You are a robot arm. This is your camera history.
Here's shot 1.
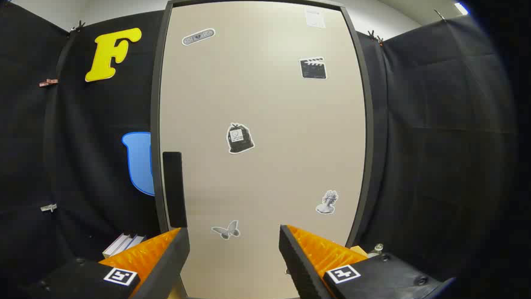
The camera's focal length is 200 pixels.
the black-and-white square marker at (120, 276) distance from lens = 2.1 inches
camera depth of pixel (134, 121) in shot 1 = 27.1 inches
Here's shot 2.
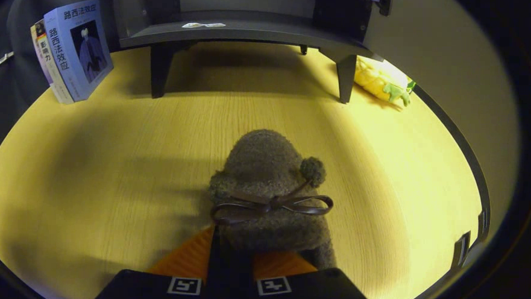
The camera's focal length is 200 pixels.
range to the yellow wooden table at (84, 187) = 5.9 inches
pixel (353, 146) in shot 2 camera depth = 10.2 inches
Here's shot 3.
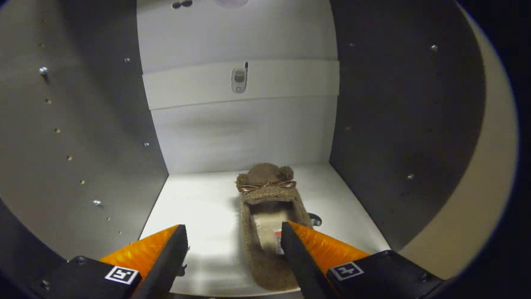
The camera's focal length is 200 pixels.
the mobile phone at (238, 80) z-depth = 11.9 inches
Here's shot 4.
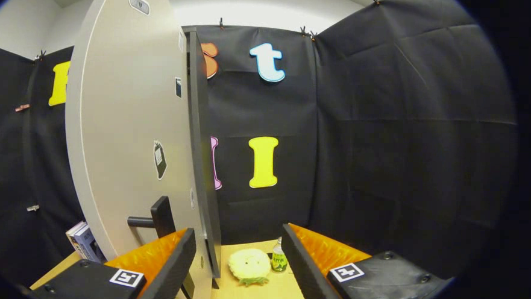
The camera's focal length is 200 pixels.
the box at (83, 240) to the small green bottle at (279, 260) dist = 30.4 inches
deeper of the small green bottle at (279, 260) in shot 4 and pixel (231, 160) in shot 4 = pixel (231, 160) in shot 4
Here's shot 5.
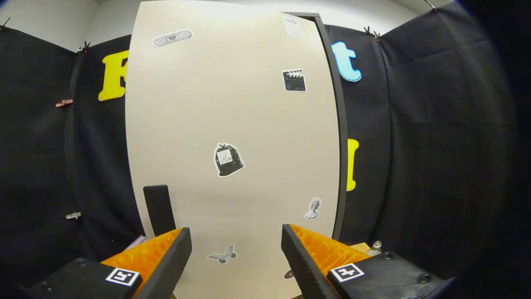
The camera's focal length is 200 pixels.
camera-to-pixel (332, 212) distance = 14.7 inches
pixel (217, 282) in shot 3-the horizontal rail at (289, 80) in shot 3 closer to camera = pixel (217, 282) in shot 3
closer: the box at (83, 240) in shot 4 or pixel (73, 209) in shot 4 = the box at (83, 240) in shot 4
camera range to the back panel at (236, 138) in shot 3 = 14.0 inches
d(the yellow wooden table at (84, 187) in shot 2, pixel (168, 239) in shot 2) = 5.0 inches
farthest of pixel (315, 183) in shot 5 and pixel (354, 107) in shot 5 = pixel (354, 107) in shot 5
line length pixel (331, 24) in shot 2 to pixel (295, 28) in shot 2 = 6.5 inches
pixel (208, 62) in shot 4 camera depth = 37.1 inches
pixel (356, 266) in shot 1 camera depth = 2.9 inches
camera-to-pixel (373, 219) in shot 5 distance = 42.0 inches
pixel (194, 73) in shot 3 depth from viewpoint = 11.2 inches
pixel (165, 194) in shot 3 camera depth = 12.3 inches
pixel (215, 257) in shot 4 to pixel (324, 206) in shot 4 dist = 33.5 inches
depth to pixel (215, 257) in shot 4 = 19.6 inches
